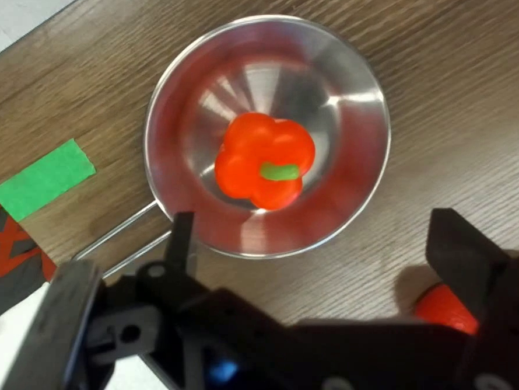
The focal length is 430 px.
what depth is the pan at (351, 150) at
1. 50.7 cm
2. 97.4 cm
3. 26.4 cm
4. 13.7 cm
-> 3
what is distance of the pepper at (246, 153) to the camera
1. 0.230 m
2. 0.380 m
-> 1
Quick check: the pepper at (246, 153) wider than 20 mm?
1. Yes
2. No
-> 1
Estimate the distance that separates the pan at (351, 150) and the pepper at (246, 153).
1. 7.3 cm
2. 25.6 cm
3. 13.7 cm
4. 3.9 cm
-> 1
